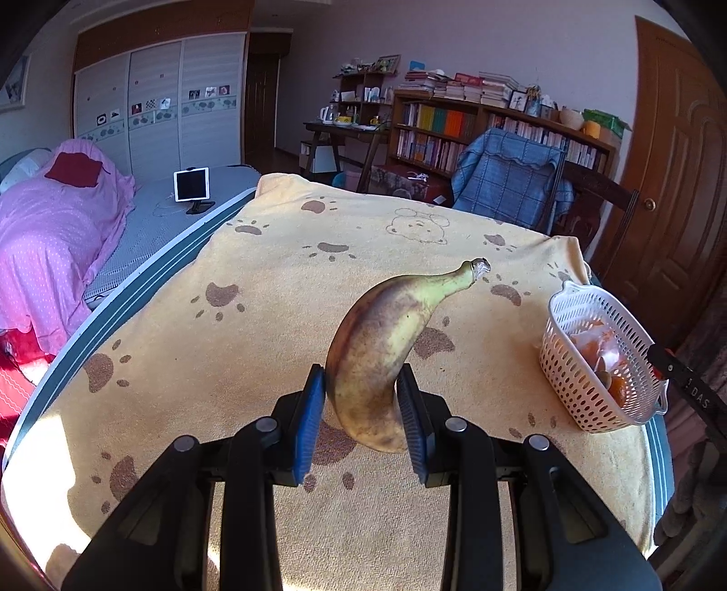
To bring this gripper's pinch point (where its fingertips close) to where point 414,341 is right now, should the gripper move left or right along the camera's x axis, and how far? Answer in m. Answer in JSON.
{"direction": "right", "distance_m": 0.023}

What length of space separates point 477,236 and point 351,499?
43.7 centimetres

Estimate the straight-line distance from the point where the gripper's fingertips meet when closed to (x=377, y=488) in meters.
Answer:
0.099

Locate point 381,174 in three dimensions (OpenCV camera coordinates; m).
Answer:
(0.135, -0.820, 1.708)

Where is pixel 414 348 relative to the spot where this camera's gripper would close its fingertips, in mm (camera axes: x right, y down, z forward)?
(51, 11, 129)

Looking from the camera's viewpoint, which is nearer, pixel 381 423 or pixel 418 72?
pixel 381 423

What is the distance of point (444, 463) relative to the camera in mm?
66

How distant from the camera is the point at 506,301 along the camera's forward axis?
1.041 ft

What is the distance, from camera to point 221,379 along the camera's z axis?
0.210 metres

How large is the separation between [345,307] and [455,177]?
1.344 meters

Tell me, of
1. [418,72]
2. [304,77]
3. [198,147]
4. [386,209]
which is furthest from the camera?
[304,77]

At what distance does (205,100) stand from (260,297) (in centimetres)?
364.3

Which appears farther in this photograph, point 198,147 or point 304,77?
point 304,77

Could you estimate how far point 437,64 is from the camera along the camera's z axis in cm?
144.8

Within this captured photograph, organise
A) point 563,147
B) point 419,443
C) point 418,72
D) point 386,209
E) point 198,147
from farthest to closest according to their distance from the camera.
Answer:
point 198,147
point 418,72
point 563,147
point 386,209
point 419,443

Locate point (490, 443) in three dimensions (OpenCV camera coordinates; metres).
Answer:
(0.037, 0.041, 0.066)

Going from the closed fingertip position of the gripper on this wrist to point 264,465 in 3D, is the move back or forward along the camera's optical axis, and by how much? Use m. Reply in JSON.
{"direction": "back", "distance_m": 0.069}

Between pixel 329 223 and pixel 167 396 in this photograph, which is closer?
pixel 167 396

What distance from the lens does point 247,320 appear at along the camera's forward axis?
26.4cm

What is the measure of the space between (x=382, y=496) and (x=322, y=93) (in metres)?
3.998

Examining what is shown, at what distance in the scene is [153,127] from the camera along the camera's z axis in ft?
7.107

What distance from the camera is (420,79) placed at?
1463 millimetres

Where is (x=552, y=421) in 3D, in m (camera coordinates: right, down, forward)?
(0.180, 0.114, 0.199)

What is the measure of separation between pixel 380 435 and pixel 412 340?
43mm

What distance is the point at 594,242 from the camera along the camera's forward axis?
3.630 ft

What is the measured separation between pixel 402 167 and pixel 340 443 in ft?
6.443

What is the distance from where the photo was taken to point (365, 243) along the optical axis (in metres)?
0.388
